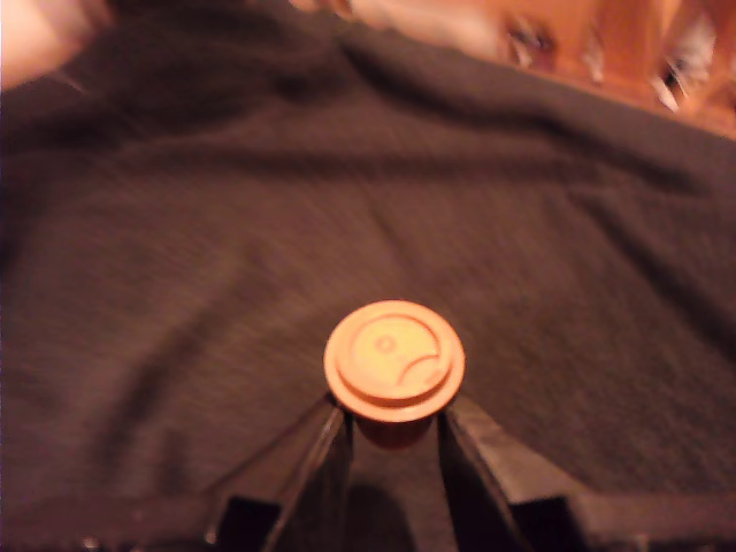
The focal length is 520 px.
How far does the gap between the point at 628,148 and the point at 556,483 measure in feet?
0.855

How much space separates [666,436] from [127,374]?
0.214m

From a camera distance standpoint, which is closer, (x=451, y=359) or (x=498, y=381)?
(x=451, y=359)

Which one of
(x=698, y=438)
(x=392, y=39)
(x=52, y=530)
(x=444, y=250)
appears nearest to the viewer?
(x=52, y=530)

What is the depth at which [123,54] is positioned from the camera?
0.332 metres

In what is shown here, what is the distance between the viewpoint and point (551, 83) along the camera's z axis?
344 millimetres

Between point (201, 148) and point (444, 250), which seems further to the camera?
point (201, 148)

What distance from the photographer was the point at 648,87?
388 millimetres

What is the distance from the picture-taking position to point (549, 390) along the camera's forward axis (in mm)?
208

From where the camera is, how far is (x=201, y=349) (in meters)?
0.230

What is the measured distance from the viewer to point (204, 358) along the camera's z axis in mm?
227

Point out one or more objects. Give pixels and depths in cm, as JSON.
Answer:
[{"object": "reddish-brown coffee capsule", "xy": [395, 359], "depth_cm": 10.9}, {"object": "dark fabric table", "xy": [173, 289], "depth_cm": 25.4}]

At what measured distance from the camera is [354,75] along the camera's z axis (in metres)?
0.358

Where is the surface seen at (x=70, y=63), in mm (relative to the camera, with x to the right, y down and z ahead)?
(-183, -132, 325)

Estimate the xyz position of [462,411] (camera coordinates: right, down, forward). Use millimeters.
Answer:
(20, 28, 109)

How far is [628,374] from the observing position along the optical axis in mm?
210

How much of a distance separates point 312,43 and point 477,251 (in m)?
0.202

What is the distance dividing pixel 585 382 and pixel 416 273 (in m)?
0.089
